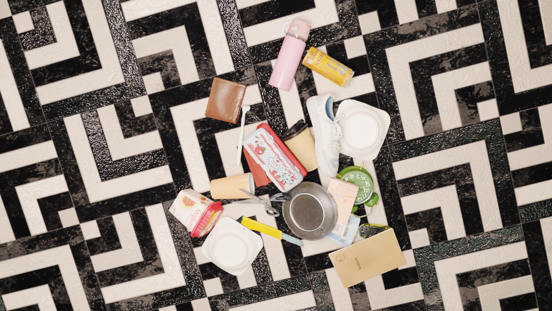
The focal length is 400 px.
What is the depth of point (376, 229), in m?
1.191
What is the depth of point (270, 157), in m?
1.098
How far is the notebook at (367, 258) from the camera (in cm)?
121.1
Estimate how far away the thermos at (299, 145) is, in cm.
116.3
